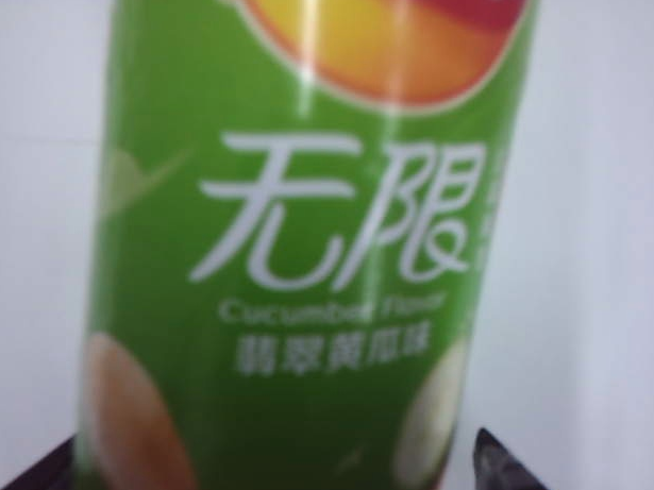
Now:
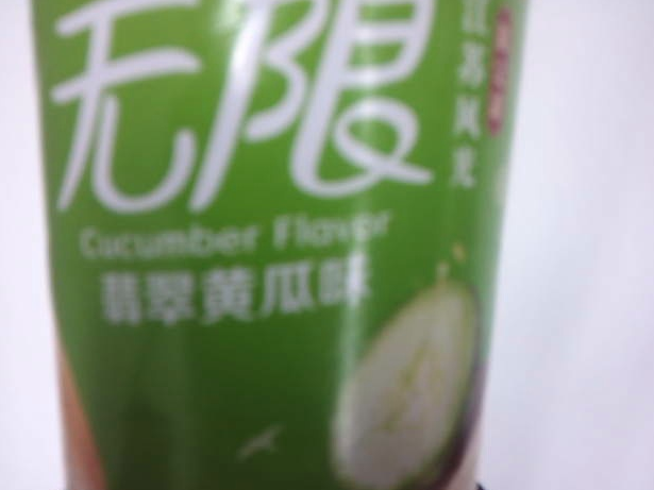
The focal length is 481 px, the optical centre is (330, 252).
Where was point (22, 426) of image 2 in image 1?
out of view
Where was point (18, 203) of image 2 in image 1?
out of view
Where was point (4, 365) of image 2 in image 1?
out of view
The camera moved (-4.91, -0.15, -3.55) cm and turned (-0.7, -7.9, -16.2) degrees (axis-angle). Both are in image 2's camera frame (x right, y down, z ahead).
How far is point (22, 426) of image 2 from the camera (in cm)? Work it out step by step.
Match in image 1: out of view, so can't triangulate
Depth: about 21.4 cm
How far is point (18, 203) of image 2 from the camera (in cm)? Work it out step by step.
Match in image 1: out of view, so can't triangulate
Depth: about 19.4 cm
